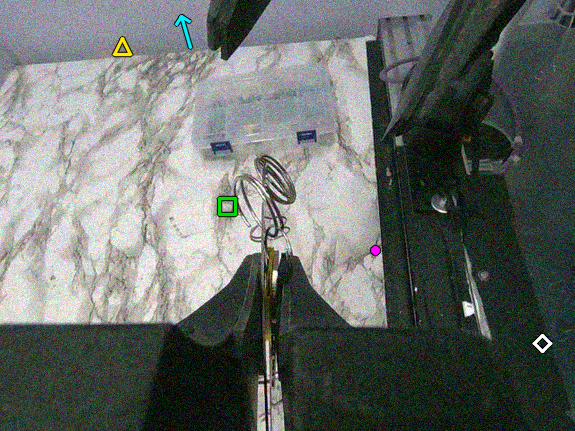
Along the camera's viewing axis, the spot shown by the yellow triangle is 69.3cm out.
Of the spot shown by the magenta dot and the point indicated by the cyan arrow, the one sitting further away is the point indicated by the cyan arrow.
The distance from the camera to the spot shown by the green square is 47.2cm.
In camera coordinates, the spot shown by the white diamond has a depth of 34.3cm.
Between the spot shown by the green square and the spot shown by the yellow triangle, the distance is 46.8cm.
